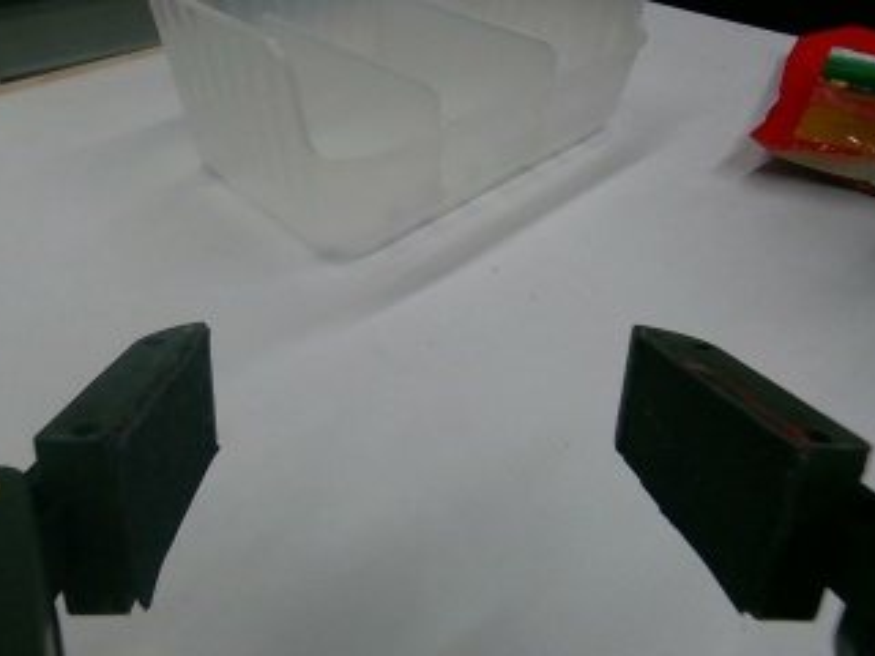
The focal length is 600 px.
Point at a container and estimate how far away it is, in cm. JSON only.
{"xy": [397, 110], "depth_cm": 25.8}
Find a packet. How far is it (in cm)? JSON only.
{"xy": [862, 116], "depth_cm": 31.5}
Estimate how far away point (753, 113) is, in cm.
36.5
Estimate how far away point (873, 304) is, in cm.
24.1
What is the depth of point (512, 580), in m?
0.162
